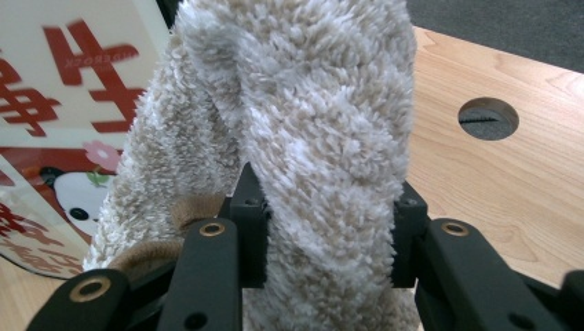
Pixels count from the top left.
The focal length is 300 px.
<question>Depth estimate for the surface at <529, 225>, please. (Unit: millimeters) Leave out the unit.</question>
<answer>229</answer>
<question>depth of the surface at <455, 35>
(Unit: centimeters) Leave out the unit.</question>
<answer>114.6</answer>
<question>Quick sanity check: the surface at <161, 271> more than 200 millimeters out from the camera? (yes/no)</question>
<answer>no</answer>
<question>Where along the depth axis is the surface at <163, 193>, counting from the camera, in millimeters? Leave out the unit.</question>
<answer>116</answer>
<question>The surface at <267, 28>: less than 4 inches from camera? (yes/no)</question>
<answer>yes</answer>
